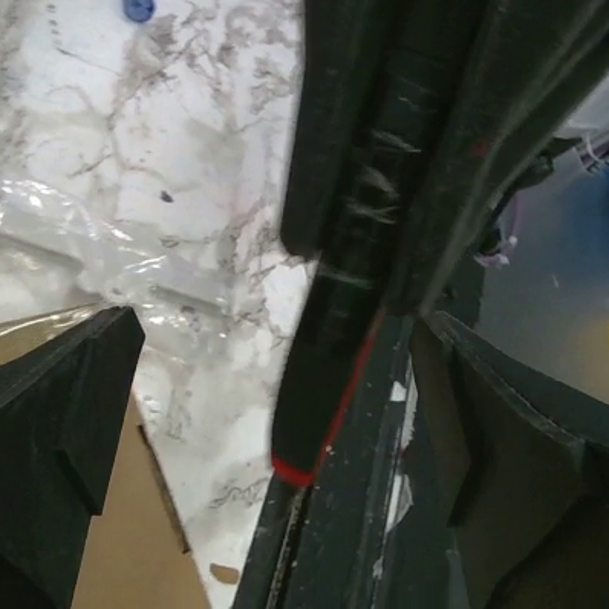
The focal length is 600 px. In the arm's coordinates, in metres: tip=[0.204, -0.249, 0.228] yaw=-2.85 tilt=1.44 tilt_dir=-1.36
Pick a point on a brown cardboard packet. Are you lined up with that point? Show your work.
Brown cardboard packet: at (136, 563)
Where the gripper would land, going straight down: (273, 325)
Gap right in the picture ≈ 0.025 m (measured parallel to the ground, though from here the point appears left of the landing spot)
Gap up in the picture ≈ -0.044 m
Picture right, in the arm's axes = (cos(yaw), sin(yaw)) = (cos(-2.85), sin(-2.85)) = (-0.958, -0.287)
Picture up, in the arm's axes = (-sin(yaw), cos(yaw)) = (0.287, -0.958)
Move = gap right * picture right + gap up * picture up = 0.025 * (-0.958, -0.287) + (-0.044) * (0.287, -0.958) = (-0.037, 0.035) m
Goal = tip + move = (0.204, -0.249) + (-0.037, 0.035) = (0.167, -0.214) m
Length of the move = sqrt((-0.037)^2 + 0.035^2) = 0.051 m
Lined up (within 0.02 m)? 0.051 >= 0.02, so no
